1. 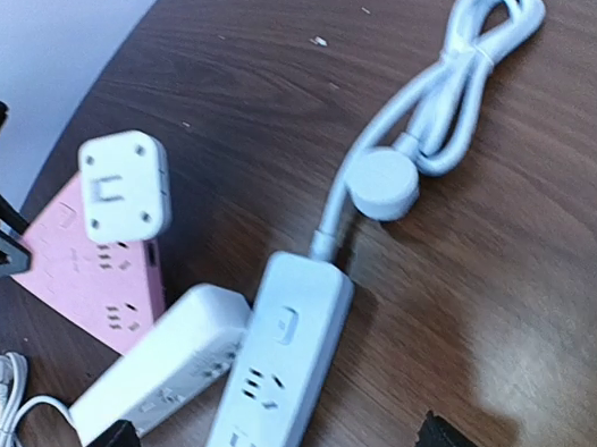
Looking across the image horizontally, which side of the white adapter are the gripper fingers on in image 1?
right
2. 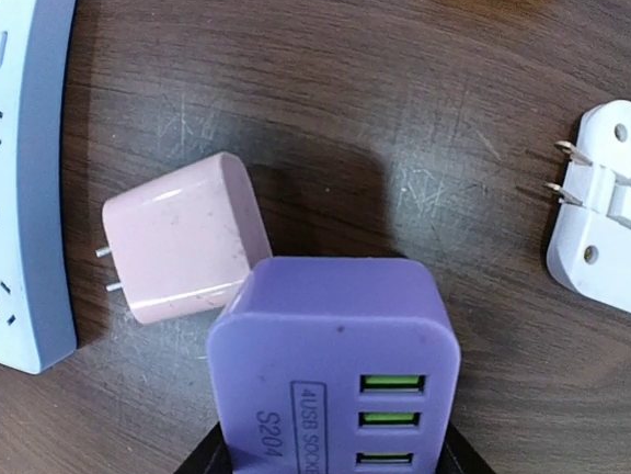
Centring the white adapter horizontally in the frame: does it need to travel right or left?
left
